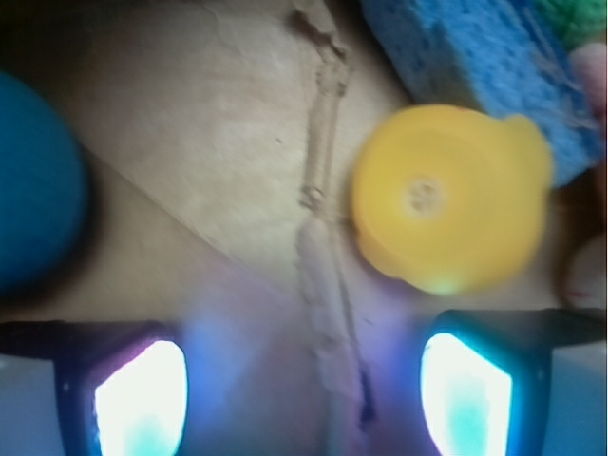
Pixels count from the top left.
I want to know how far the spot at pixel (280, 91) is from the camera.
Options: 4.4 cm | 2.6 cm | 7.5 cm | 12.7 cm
7.5 cm
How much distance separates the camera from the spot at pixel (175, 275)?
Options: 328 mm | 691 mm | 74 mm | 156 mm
74 mm
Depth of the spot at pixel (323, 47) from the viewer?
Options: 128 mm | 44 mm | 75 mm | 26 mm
75 mm
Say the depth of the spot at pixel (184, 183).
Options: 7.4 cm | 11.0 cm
7.4 cm
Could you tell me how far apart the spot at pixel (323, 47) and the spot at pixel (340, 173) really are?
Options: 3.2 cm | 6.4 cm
3.2 cm
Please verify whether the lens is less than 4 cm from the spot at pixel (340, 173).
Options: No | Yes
No
